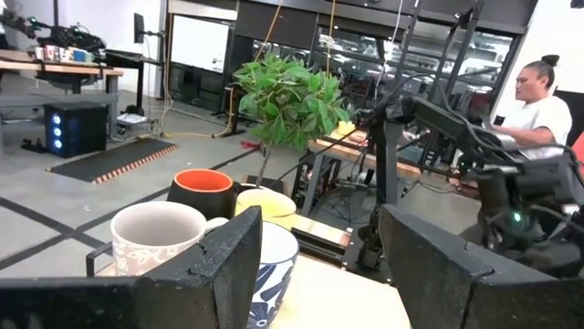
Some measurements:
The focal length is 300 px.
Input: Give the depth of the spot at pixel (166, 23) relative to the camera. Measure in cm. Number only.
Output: 484.1
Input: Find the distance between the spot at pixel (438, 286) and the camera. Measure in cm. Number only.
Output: 7.0
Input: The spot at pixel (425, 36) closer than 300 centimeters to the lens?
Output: No
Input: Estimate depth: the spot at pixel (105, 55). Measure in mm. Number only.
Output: 3636
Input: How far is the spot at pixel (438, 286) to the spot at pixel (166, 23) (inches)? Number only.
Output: 226.8
